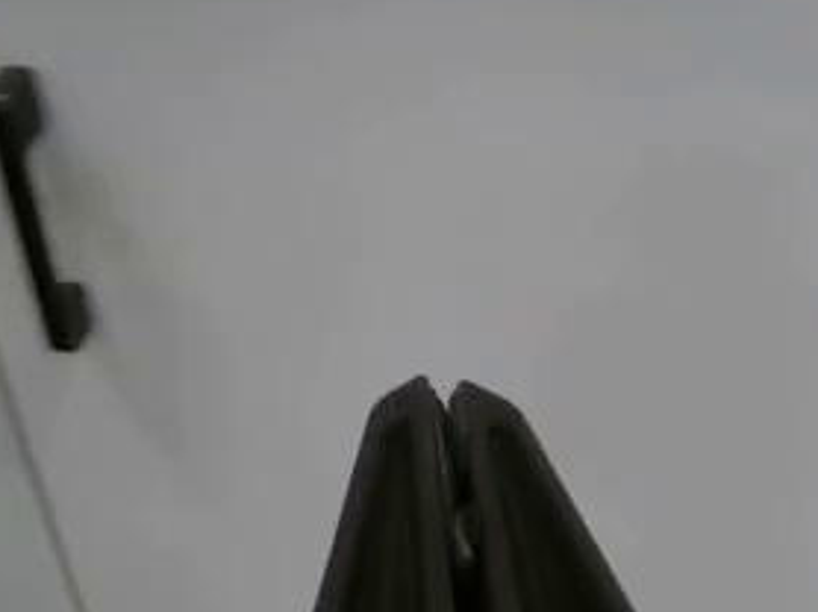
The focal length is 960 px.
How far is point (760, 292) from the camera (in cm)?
31.5
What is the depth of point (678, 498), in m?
0.385
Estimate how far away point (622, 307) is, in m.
0.324
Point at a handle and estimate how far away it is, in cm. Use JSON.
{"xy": [10, 98], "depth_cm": 27.7}
